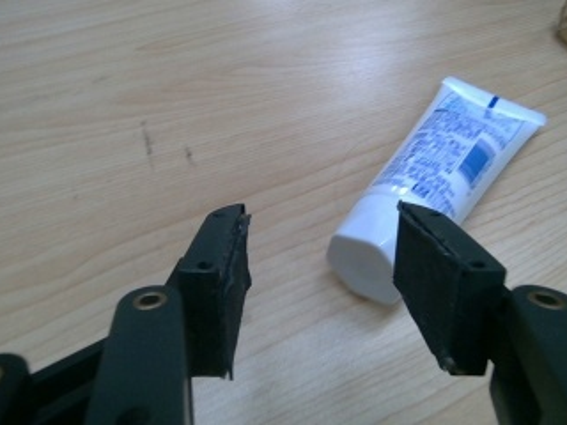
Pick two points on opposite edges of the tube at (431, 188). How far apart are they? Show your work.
Real size ≈ 4.1 cm
Endpoints: (392, 156), (465, 217)
Size in pixels = √((465 − 392)² + (217 − 156)²) = 95 px
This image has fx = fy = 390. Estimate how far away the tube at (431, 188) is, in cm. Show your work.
Depth = focal length × real size / size in pixels = 390 × 4.1 / 95 = 16.8 cm
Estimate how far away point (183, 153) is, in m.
0.221
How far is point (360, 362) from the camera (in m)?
0.153
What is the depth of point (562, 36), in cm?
27.3
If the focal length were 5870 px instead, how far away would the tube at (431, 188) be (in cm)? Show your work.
Depth = focal length × real size / size in pixels = 5870 × 4.1 / 95 = 253.3 cm
